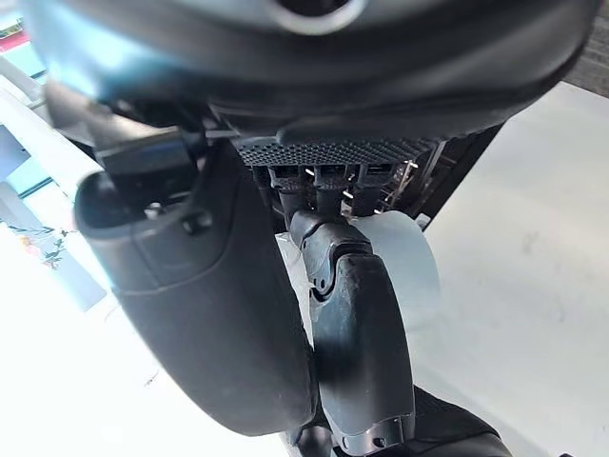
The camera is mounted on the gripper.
the spot at x=423, y=424 observed depth: 101 millimeters.
lens-to-spot at x=180, y=263 distance: 50 millimeters.
the spot at x=232, y=368 camera depth: 64 millimeters.
depth of the spot at x=297, y=82: 41 millimeters.
the spot at x=424, y=90 depth estimate: 44 millimeters.
